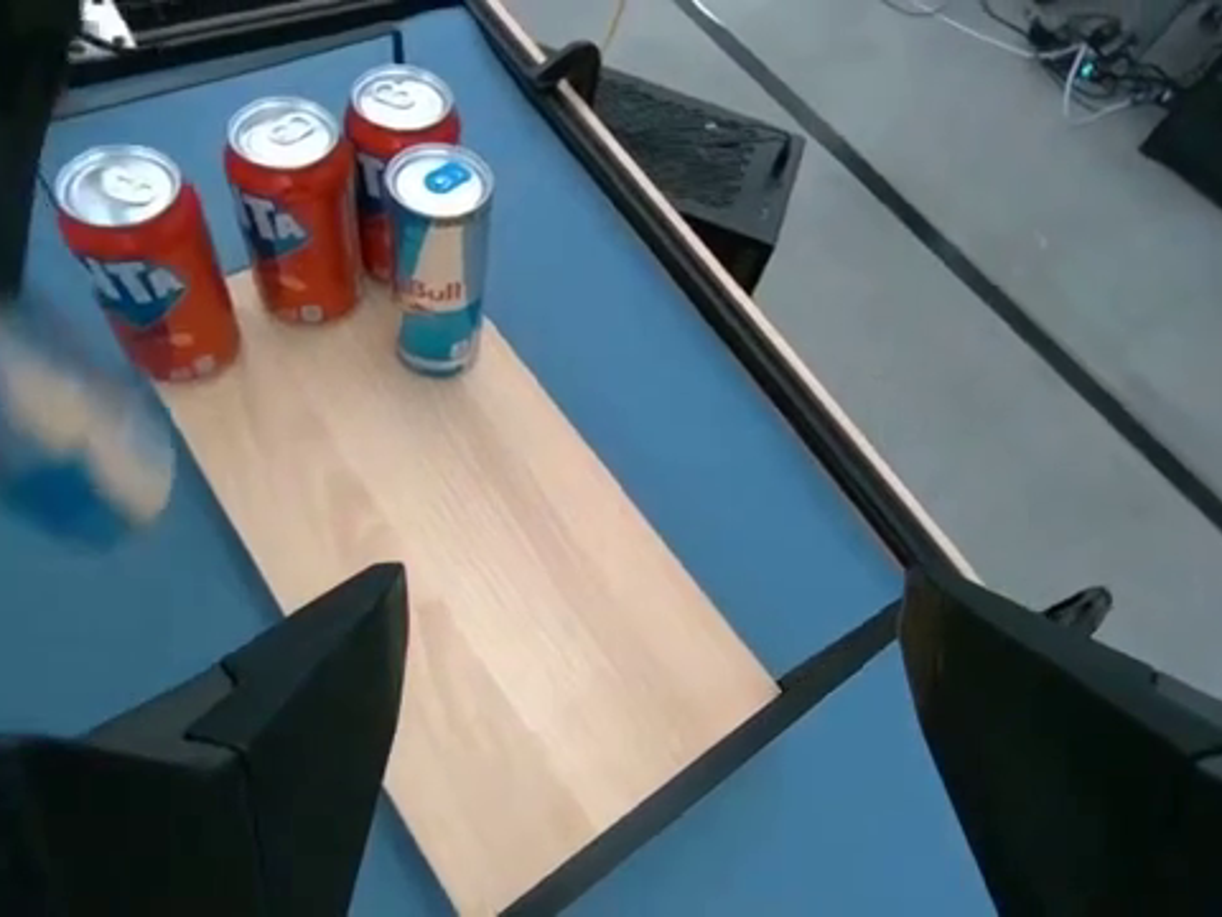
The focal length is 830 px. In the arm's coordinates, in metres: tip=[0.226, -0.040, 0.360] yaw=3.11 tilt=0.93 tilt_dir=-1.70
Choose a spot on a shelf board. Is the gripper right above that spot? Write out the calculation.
Shelf board: at (525, 635)
Going straight down, the gripper lands at: (519, 869)
Offset right in the image ≈ -0.003 m
Offset up in the image ≈ 0.112 m
Image right, in the arm's axes = (cos(yaw), sin(yaw)) = (cos(3.11), sin(3.11)) = (-1.000, 0.032)
Image up, in the arm's axes = (-sin(yaw), cos(yaw)) = (-0.032, -1.000)
Move = offset right × image right + offset up × image up = -0.003 × (-1.000, 0.032) + 0.112 × (-0.032, -1.000) = (-0.001, -0.112) m
New position = tip + move = (0.226, -0.040) + (-0.001, -0.112) = (0.225, -0.152) m
Distance to move = √((-0.001)² + (-0.112)²) = 0.112 m
Lined up (within 0.02 m)? 0.112 ≥ 0.02, so no
